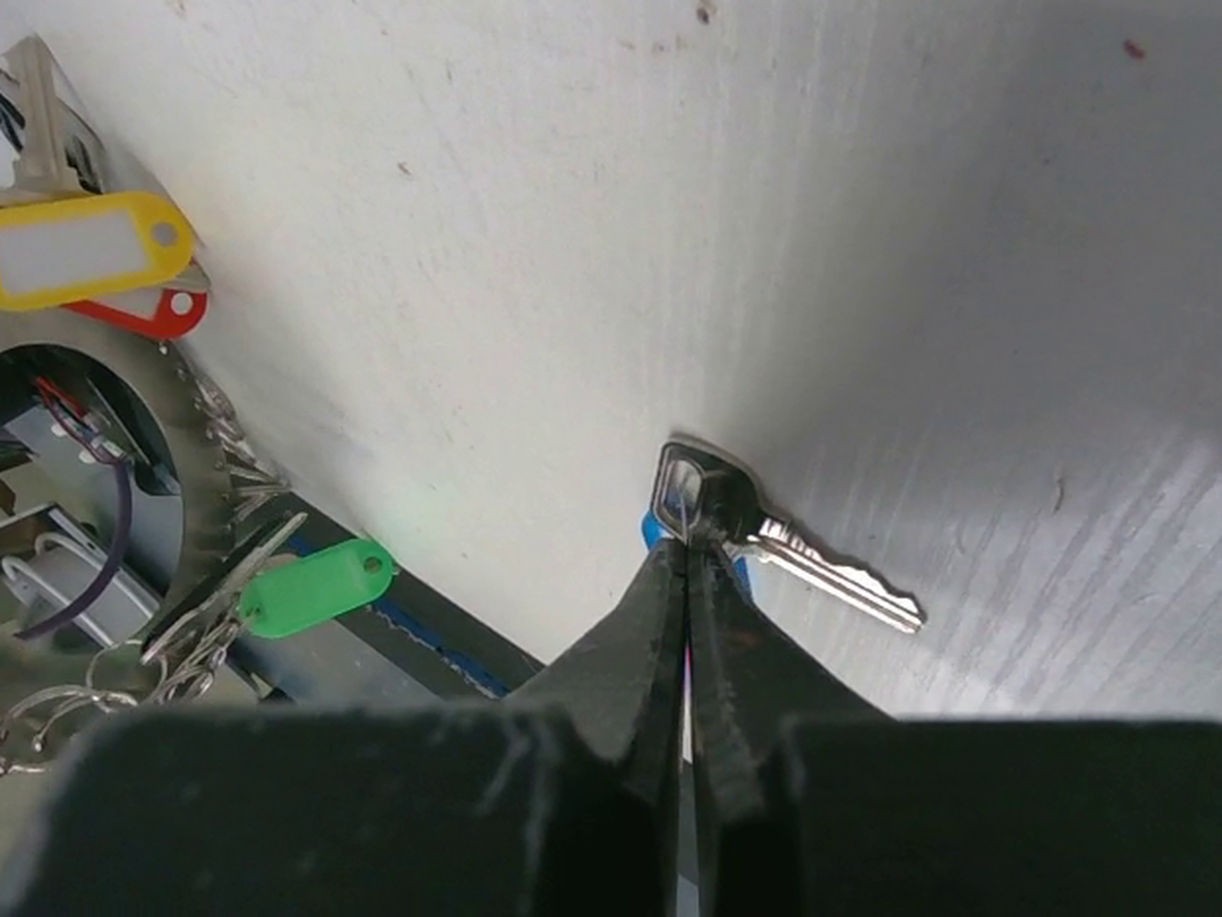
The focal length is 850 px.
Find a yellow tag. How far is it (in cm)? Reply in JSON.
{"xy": [60, 252], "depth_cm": 18.8}
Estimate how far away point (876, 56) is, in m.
0.08
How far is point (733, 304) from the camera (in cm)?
11.6
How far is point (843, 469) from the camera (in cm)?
12.5
